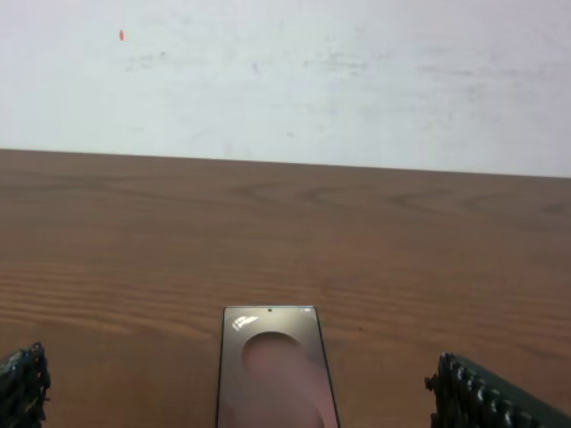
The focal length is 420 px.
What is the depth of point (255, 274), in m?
0.391
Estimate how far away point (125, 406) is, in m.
0.268
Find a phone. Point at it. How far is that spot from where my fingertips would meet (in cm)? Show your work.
Where the fingertips would meet: at (245, 376), depth ≈ 9.5 cm
Phone: at (278, 422), depth ≈ 26.3 cm
Forward = object depth − fingertip depth = 26.3 − 9.5 = 16.8 cm
Right of the fingertips ≈ 2.0 cm
Down from the fingertips ≈ 8.9 cm
Total distance = √(forward² + right² + down²) = √(16.8² + 2.0² + 8.9²) = 19.1 cm
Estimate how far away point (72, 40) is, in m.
0.537
